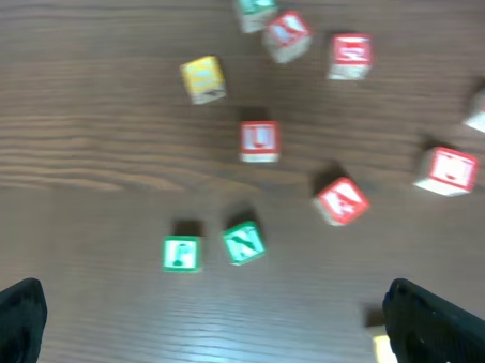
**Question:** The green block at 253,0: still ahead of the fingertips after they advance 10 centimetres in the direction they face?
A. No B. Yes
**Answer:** B.

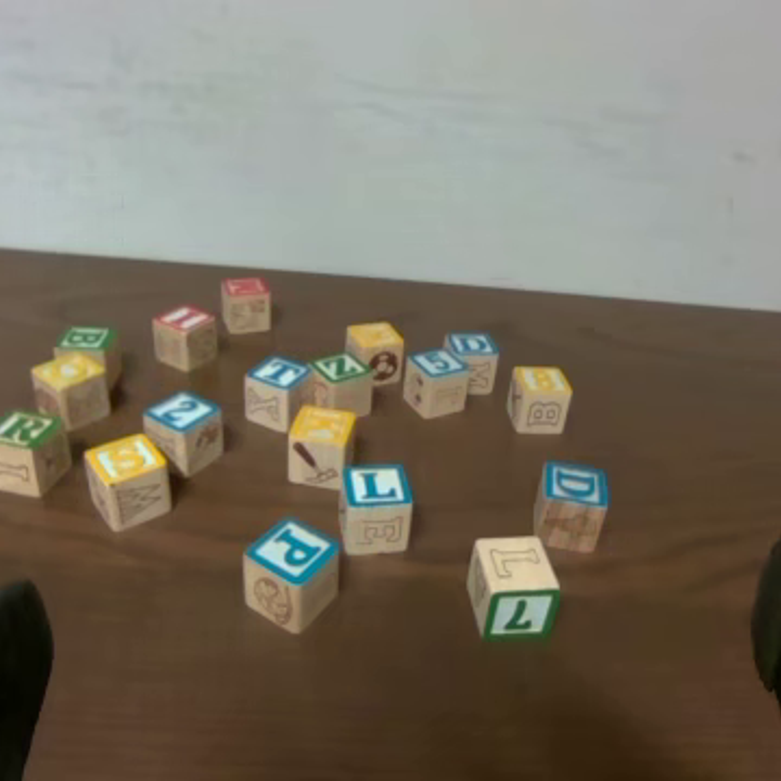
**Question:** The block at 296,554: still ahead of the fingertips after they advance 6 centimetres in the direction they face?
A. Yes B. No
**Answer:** A.

